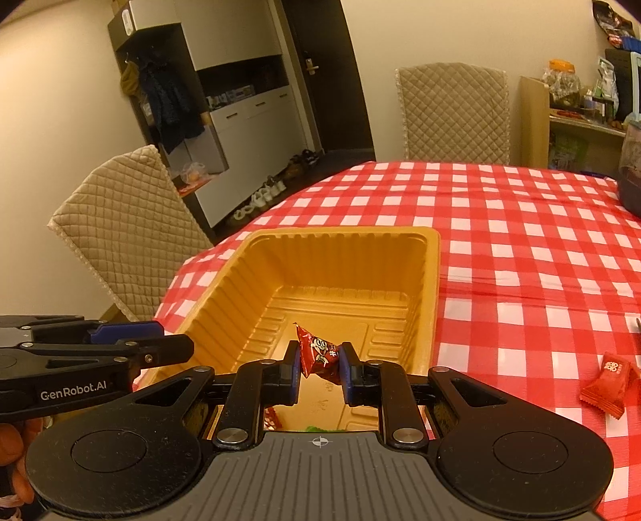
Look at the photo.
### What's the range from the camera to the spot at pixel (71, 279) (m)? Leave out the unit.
1.47

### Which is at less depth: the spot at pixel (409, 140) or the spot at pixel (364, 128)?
spot at pixel (409, 140)

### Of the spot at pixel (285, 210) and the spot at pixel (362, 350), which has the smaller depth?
spot at pixel (362, 350)

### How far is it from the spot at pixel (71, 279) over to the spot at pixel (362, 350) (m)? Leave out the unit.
2.07

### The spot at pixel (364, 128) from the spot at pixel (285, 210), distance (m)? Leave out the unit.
2.73

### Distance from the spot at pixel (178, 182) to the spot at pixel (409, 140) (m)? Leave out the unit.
1.76

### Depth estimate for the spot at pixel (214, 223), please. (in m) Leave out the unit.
2.13

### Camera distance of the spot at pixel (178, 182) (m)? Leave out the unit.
2.04

